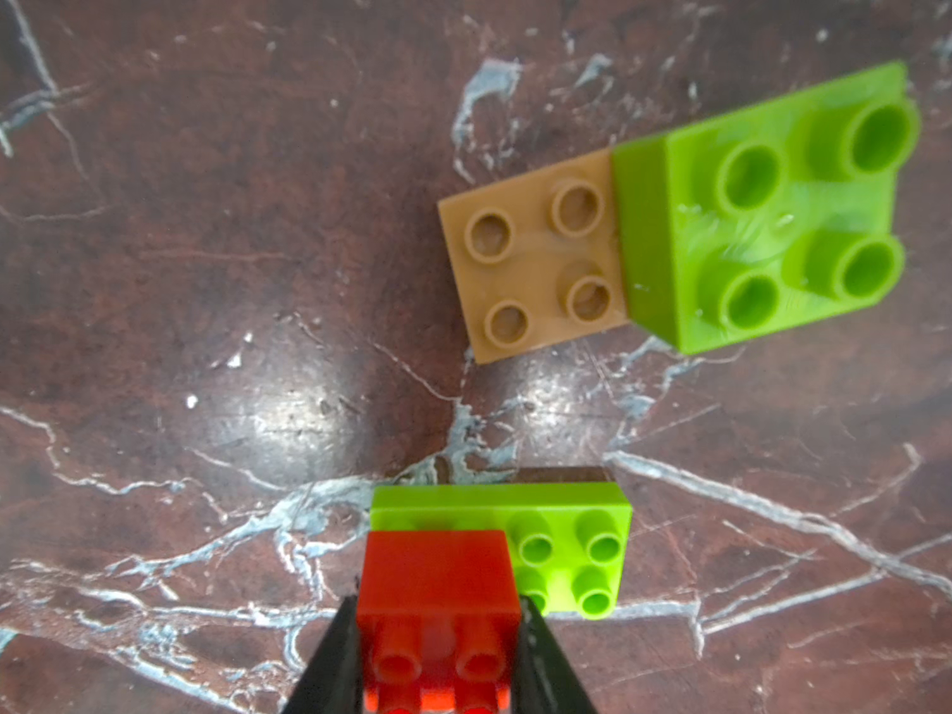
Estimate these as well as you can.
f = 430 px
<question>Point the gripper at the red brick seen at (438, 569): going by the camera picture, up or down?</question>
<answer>up</answer>
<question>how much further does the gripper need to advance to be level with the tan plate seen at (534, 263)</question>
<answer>~2.0 cm</answer>
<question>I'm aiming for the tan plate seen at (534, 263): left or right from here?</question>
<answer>right</answer>
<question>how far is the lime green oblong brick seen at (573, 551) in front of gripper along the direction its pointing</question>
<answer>~1.4 cm</answer>
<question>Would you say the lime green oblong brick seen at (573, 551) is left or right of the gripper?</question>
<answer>right</answer>
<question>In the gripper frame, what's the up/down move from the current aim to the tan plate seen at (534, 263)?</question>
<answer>up: 6.9 cm</answer>
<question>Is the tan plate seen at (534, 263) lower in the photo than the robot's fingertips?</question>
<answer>no</answer>
